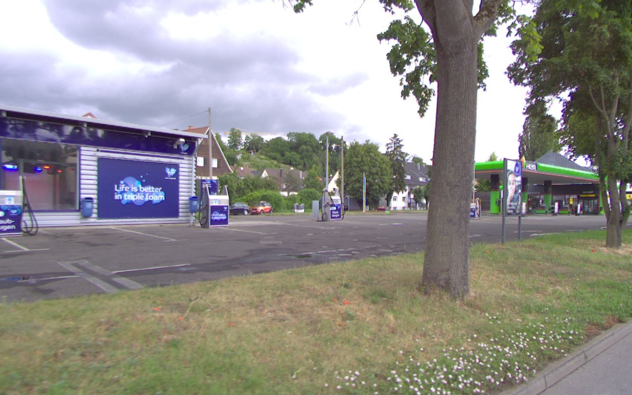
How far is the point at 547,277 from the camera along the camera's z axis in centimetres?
738

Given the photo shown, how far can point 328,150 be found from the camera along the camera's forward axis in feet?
81.5

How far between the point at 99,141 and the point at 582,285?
1654 cm

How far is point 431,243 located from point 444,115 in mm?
1601

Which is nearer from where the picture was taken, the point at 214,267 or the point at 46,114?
the point at 214,267

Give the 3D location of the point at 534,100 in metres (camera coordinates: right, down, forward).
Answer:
(6.39, -2.73, 12.59)

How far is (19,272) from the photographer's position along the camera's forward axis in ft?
24.8

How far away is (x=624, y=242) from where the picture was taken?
1295 cm

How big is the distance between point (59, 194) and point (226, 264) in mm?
14714

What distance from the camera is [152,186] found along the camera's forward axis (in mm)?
18299

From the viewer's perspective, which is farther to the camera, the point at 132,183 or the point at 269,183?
the point at 269,183

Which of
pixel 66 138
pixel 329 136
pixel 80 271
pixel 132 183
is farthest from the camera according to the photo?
pixel 329 136

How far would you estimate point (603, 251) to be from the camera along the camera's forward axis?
10419 mm

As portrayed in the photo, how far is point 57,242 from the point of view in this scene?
12079 millimetres

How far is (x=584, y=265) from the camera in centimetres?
882

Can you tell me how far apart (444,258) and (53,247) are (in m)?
10.4

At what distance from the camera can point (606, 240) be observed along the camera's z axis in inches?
552

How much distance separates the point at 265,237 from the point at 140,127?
7.27 meters

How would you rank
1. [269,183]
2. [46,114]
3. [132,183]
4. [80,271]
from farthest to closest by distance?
[269,183]
[132,183]
[46,114]
[80,271]

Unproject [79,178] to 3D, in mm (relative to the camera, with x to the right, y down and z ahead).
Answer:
(-9047, -701, 16150)

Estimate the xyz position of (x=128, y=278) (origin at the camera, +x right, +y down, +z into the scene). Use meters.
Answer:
(-3.11, 1.30, 6.96)

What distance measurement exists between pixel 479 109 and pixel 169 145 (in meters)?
16.0

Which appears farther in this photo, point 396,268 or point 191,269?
point 191,269
